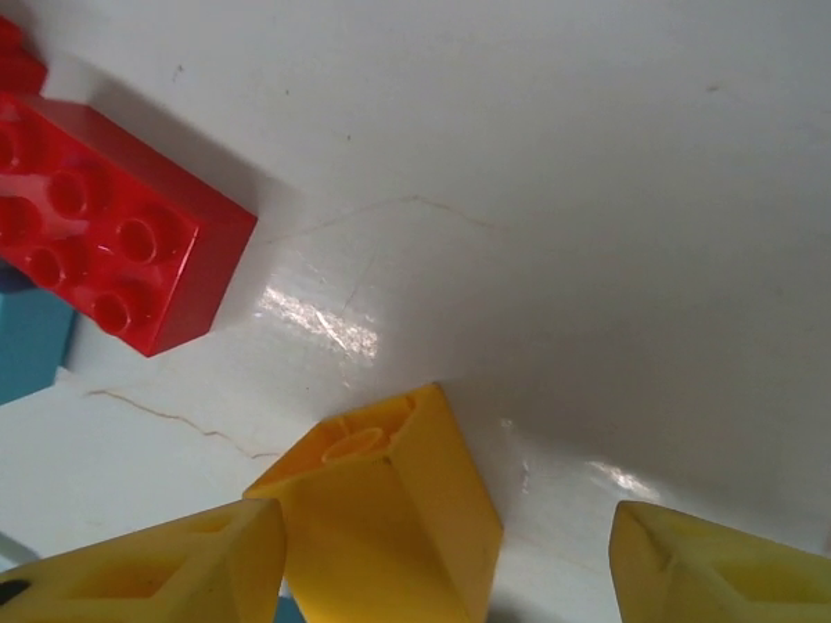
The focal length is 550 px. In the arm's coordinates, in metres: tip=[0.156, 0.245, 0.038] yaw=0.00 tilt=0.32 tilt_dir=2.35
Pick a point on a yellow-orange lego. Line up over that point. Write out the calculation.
Yellow-orange lego: pixel (392, 519)
Where the gripper would land: (448, 526)
Offset right in the picture ≈ -0.008 m
Offset up in the picture ≈ 0.004 m
Picture right, in the arm's axes = (cos(yaw), sin(yaw)) = (cos(0.00), sin(0.00)) = (1.000, 0.000)
Picture up, in the arm's axes = (-sin(yaw), cos(yaw)) = (0.000, 1.000)
Move = offset right · picture right + offset up · picture up = -0.008 · (1.000, 0.000) + 0.004 · (0.000, 1.000) = (-0.008, 0.004) m
New position = tip + move = (0.156, 0.245) + (-0.008, 0.004) = (0.148, 0.249) m
Distance to move = √((-0.008)² + 0.004²) = 0.009 m
Lined up to begin with (within 0.02 m)? 0.009 < 0.02, so yes
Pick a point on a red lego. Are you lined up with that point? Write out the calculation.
Red lego: pixel (108, 224)
Where the gripper would land: (448, 526)
Offset right in the picture ≈ -0.068 m
Offset up in the picture ≈ 0.050 m
Picture right, in the arm's axes = (cos(yaw), sin(yaw)) = (cos(0.00), sin(0.00)) = (1.000, 0.000)
Picture up, in the arm's axes = (-sin(yaw), cos(yaw)) = (0.000, 1.000)
Move = offset right · picture right + offset up · picture up = -0.068 · (1.000, 0.000) + 0.050 · (0.000, 1.000) = (-0.068, 0.050) m
New position = tip + move = (0.156, 0.245) + (-0.068, 0.050) = (0.088, 0.295) m
Distance to move = √((-0.068)² + 0.050²) = 0.084 m
Lined up (within 0.02 m)? 0.084 ≥ 0.02, so no
